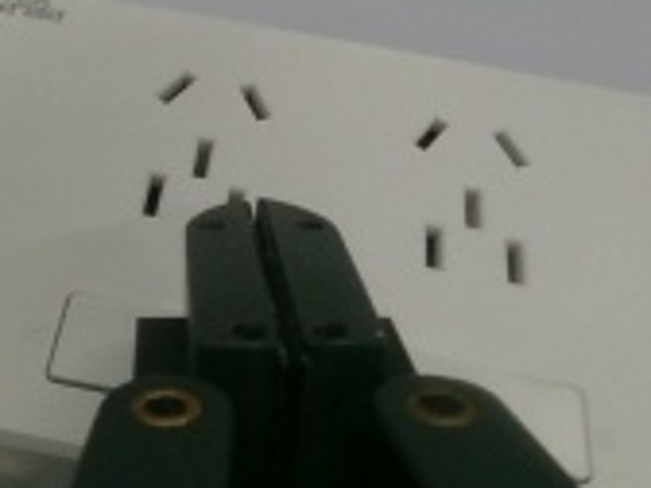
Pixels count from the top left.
Along the viewing direction, how far away is the spot at <36, 199> in cm? -> approximately 12 cm
Roughly how far is the spot at <156, 447> from the spot at <36, 319> in the actual scene in cm? -> approximately 5 cm
Where along the depth axis is the spot at <191, 424>, counting from the camera in cm? -> approximately 7 cm
how far away is the spot at <36, 319> from the camera in this shot
Measure in cm. -> approximately 11 cm
What's the z-distance of the spot at <156, 447> from the camera in cm? -> approximately 7 cm
Does the camera see the spot at <540, 455> at a greater distance than the spot at <288, 222>? -> no
